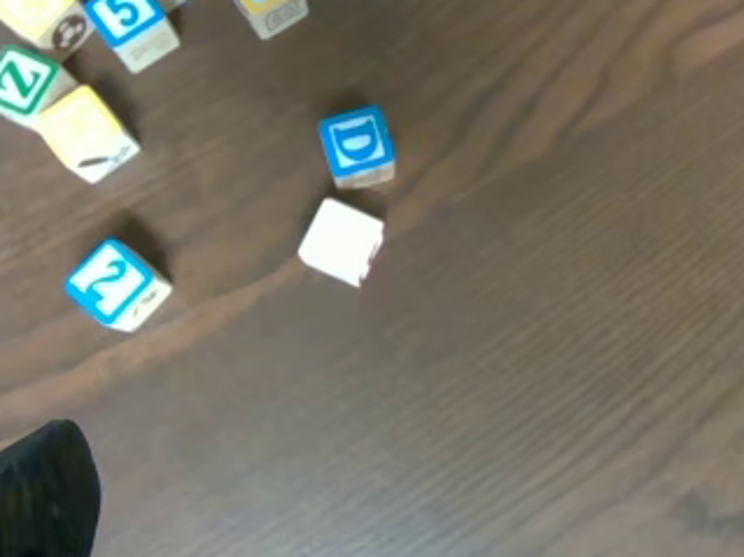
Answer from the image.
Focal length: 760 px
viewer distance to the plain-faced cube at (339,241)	14 inches
